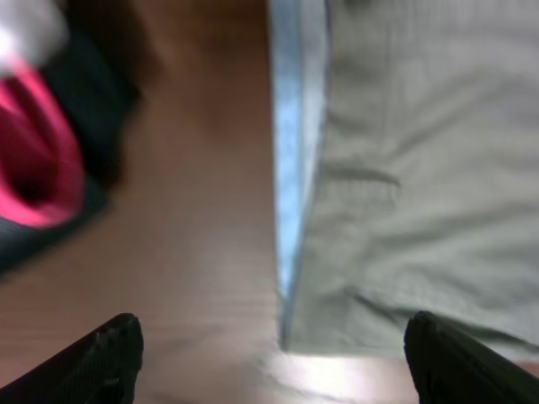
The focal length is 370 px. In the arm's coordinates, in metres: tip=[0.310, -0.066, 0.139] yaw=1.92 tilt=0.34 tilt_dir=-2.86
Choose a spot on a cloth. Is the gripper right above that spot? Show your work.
Cloth: at (467, 228)
Spot straight below the gripper: (267, 228)
Error right in the picture ~ 0.134 m
Error up in the picture ~ 0.000 m
Picture right, in the arm's axes = (cos(yaw), sin(yaw)) = (cos(1.92), sin(1.92)) = (-0.342, 0.940)
Picture up, in the arm's axes = (-sin(yaw), cos(yaw)) = (-0.940, -0.342)
Move = error right * picture right + error up * picture up = 0.134 * (-0.342, 0.940) + 0.000 * (-0.940, -0.342) = (-0.046, 0.126) m
Target = tip + move = (0.310, -0.066) + (-0.046, 0.126) = (0.264, 0.060) m
Distance to move = sqrt((-0.046)**2 + 0.126**2) = 0.134 m
Lined up (within 0.02 m)? 0.134 >= 0.02, so no
